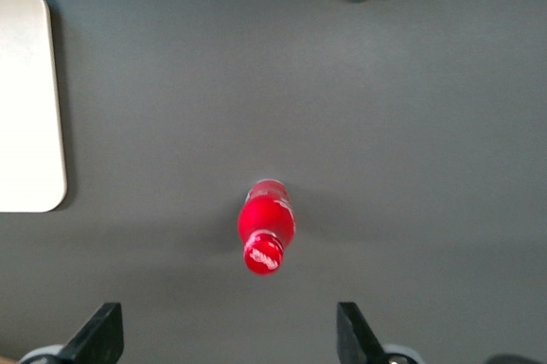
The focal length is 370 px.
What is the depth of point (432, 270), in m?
0.434
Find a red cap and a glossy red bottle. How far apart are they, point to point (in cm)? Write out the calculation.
Red cap: at (264, 251), depth ≈ 24.8 cm
Glossy red bottle: at (266, 220), depth ≈ 28.5 cm
Gap in the image plane ≈ 1.8 cm
Depth gap = 28.5 − 24.8 = 3.7 cm
Total distance = √(gap in the image plane² + depth gap²) = √(1.8² + 3.7²) = 4.1 cm
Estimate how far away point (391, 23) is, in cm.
39.3
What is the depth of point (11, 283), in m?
0.474
